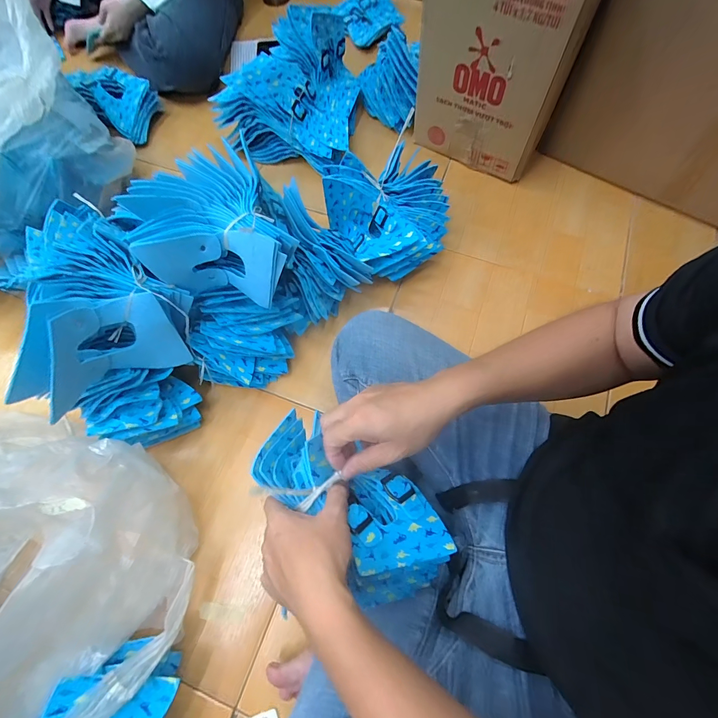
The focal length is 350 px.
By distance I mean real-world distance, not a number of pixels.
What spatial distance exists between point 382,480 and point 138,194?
47.7cm

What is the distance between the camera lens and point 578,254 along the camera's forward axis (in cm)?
70.7

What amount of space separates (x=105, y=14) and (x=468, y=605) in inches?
55.23

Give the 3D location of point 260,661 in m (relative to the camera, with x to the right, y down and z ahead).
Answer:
(-0.133, 0.409, 0.478)

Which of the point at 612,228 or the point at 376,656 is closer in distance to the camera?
the point at 376,656

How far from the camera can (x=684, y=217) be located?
709 millimetres

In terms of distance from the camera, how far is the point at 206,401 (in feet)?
1.998

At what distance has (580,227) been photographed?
2.391 ft

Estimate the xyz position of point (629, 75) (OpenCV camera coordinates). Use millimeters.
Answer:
(503, -526, 656)

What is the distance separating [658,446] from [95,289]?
1.953ft

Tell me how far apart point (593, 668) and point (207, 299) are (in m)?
0.581

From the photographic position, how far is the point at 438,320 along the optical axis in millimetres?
658

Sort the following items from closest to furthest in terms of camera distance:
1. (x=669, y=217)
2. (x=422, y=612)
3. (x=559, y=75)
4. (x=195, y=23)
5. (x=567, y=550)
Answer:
1. (x=567, y=550)
2. (x=422, y=612)
3. (x=559, y=75)
4. (x=669, y=217)
5. (x=195, y=23)

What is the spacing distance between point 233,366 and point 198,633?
1.235ft

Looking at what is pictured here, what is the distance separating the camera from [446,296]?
67.7 cm

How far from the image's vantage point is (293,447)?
42.4cm

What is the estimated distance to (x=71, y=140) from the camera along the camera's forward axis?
25.28 inches

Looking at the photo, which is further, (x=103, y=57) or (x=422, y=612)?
(x=103, y=57)

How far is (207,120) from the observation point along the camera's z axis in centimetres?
87.5

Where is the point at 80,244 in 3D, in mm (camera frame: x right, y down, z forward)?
(-366, -151, 464)

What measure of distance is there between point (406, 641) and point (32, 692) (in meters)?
0.445

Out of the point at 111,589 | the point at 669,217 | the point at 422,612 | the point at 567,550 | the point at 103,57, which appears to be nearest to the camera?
the point at 567,550

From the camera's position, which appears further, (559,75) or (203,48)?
(203,48)
